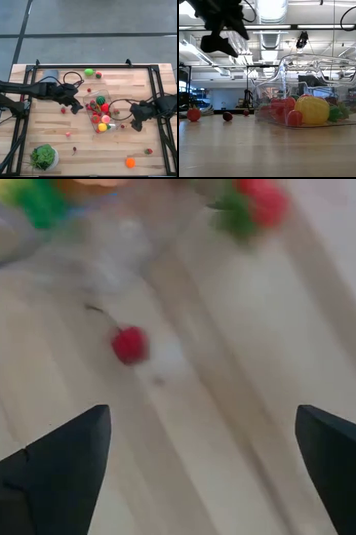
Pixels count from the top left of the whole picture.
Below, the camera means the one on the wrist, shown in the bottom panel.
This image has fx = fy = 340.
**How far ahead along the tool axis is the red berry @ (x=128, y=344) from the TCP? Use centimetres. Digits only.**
8.8

